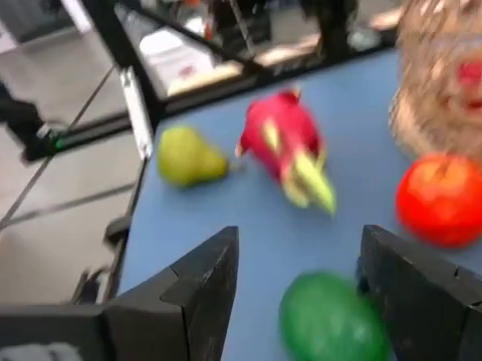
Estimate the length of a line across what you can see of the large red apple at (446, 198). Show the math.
True size ≈ 7.5 cm
Edges: (432, 243), (461, 156)
Size in the image = √((461 − 432)² + (243 − 156)²) = 92 px
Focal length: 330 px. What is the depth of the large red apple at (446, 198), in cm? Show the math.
Depth = focal length × true size / size in the image = 330 × 7.5 / 92 = 26.9 cm
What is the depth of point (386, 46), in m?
0.58
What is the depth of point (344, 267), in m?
0.29
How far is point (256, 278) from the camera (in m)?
0.30
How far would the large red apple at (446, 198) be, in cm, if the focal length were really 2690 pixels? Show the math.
Depth = focal length × true size / size in the image = 2690 × 7.5 / 92 = 219.3 cm
